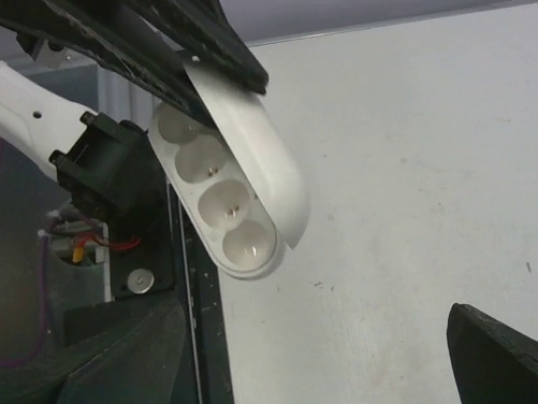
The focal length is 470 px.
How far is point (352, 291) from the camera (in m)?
0.52
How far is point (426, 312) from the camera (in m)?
0.51
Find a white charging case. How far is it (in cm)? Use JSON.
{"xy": [256, 172], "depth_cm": 12.6}
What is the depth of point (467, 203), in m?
0.56
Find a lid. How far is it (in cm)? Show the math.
Pixel: (241, 117)
Endpoints: (215, 71), (304, 232)
Size in pixels = sqrt((304 - 215)^2 + (232 - 71)^2) = 184 px
Actual size: about 5.2 cm
Distance = focal length * actual size / size in pixels = 470 * 5.2 / 184 = 13.3 cm
